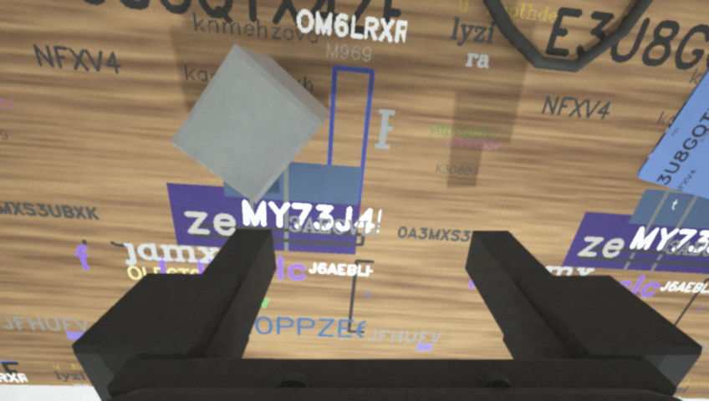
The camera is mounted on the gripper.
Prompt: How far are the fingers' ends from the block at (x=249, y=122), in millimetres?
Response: ~59mm

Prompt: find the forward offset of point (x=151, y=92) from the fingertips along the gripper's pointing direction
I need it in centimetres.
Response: ~2.4cm

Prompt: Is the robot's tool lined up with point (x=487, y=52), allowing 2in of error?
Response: no

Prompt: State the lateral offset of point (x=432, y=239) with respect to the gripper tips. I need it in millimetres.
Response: 31mm to the right

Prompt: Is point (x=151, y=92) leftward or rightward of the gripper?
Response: left

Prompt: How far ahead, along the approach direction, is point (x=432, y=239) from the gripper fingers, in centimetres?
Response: ~2.7cm

